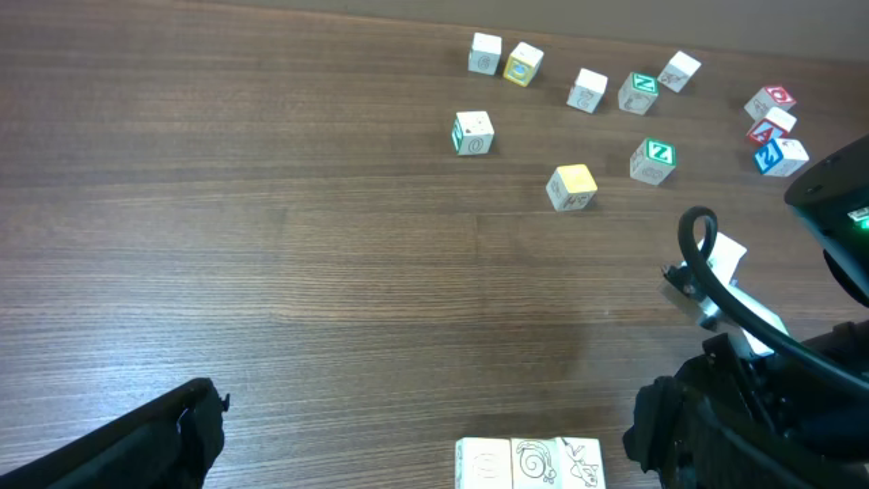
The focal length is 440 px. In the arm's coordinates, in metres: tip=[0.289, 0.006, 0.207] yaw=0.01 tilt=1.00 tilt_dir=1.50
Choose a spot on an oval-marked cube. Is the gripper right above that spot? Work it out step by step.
Oval-marked cube: at (653, 158)
Going straight down, the gripper lands at: (390, 471)
Offset right in the picture: about 0.237 m
Offset up in the picture: about 0.271 m
Picture right, in the arm's axes = (cos(yaw), sin(yaw)) = (cos(0.01), sin(0.01)) = (1.000, 0.010)
Picture up, in the arm's axes = (-sin(yaw), cos(yaw)) = (-0.010, 1.000)
Move = offset right * picture right + offset up * picture up = 0.237 * (1.000, 0.010) + 0.271 * (-0.010, 1.000) = (0.234, 0.273) m
Goal = tip + move = (0.289, 0.006) + (0.234, 0.273) = (0.523, 0.279) m
Length of the move = sqrt(0.234^2 + 0.273^2) = 0.360 m
Lined up (within 0.02 m)? 0.360 >= 0.02, so no
